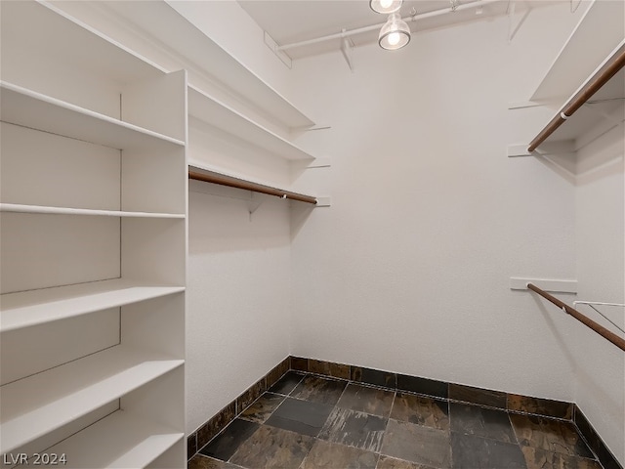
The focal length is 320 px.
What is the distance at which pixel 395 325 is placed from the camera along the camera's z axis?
2355 mm

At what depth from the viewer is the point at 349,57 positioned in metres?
2.46

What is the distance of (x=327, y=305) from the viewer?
2545 mm

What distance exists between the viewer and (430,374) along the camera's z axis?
2262 millimetres

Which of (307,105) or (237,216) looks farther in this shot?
(307,105)

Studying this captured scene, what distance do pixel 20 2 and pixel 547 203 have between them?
2.57 m

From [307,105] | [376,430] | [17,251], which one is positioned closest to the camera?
[17,251]

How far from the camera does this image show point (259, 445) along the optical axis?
1710 mm

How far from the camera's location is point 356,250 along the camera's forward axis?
2.46m

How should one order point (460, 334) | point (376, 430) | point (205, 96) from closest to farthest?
1. point (205, 96)
2. point (376, 430)
3. point (460, 334)

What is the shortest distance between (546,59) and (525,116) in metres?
0.36

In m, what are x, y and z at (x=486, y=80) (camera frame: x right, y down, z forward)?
(1.17, -1.03, 2.13)

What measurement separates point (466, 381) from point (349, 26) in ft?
8.61

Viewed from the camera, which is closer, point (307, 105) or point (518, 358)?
point (518, 358)

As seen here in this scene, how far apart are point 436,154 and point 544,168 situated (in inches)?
25.8

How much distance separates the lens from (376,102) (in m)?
2.40

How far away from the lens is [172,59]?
1548 mm

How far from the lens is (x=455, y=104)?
2.21 meters

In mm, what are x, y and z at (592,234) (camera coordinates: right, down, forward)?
(1533, 3, 1741)

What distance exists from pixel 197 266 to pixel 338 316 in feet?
4.07

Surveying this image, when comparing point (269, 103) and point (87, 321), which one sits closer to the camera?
point (87, 321)

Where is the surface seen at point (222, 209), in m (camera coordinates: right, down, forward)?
(-0.54, -0.15, 1.92)

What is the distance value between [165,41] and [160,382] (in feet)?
4.93
